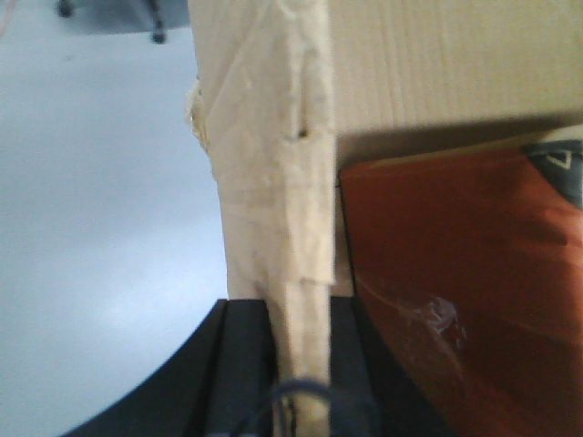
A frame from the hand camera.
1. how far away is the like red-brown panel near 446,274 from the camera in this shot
21.1cm
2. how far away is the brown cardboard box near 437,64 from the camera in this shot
27.0cm
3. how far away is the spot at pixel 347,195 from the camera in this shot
27.3cm
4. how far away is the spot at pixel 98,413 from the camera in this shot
6.8cm
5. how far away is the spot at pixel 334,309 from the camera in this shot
9.2cm
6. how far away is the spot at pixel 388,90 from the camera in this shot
26.6cm
